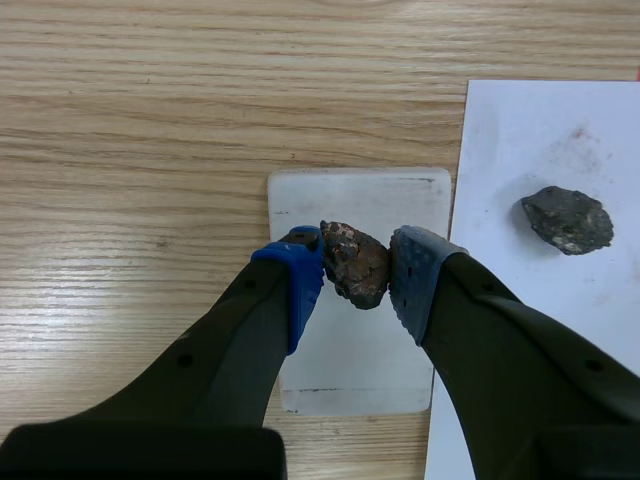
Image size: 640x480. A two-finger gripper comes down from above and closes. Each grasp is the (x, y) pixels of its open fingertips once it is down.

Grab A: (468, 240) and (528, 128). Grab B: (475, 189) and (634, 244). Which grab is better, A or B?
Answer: B

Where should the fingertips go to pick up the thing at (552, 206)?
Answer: [[524, 265], [592, 161]]

